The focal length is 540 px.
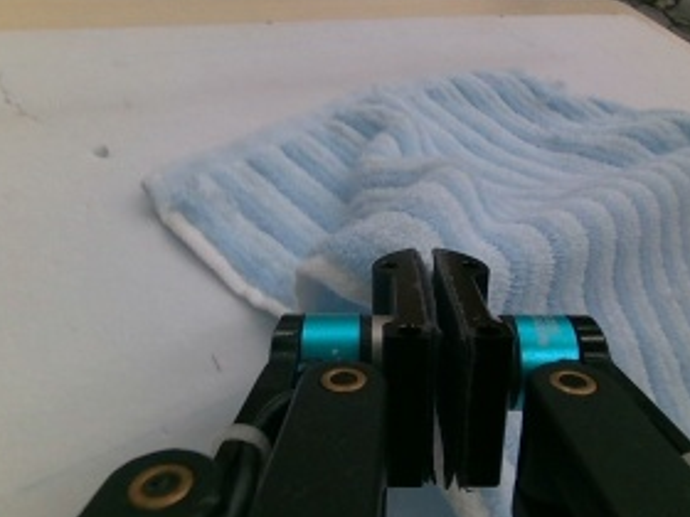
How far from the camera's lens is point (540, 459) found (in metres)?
0.068

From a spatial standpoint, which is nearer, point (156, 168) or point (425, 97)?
point (156, 168)

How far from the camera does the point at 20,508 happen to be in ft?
0.403

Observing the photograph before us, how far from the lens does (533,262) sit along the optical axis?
0.179 meters

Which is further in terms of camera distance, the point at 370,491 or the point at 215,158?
the point at 215,158

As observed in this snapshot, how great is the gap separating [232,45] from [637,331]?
23.6 cm

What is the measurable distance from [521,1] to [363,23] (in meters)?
0.193

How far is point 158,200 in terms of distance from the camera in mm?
195

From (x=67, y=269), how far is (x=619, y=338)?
0.184 metres

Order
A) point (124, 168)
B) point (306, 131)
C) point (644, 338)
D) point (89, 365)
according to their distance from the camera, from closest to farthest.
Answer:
point (89, 365), point (644, 338), point (124, 168), point (306, 131)

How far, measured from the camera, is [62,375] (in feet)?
0.478

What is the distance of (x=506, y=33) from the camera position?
1.299ft

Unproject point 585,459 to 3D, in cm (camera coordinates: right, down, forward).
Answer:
(2.6, 2.2, 5.6)

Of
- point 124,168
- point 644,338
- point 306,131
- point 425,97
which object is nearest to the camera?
point 644,338

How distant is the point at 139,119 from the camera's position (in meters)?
0.227

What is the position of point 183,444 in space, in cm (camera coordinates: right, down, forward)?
(-4.2, 4.9, 14.0)

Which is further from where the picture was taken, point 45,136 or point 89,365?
point 45,136

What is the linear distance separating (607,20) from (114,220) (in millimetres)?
480

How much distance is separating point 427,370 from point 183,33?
26.1cm

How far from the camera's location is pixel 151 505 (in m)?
0.054

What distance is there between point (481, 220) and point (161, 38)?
0.191m

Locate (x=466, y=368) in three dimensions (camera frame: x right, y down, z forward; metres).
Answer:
(0.018, 0.016, 0.077)

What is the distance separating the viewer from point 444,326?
3.50 inches
